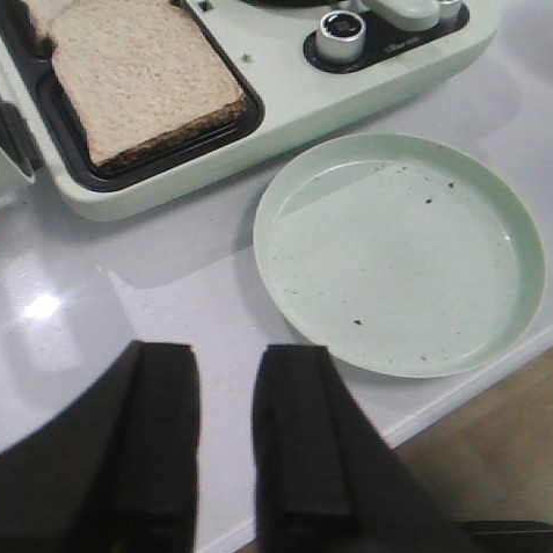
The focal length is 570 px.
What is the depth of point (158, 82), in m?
0.380
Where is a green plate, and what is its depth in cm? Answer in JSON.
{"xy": [397, 249], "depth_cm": 38.9}
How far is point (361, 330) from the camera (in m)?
0.359
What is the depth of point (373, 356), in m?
0.350
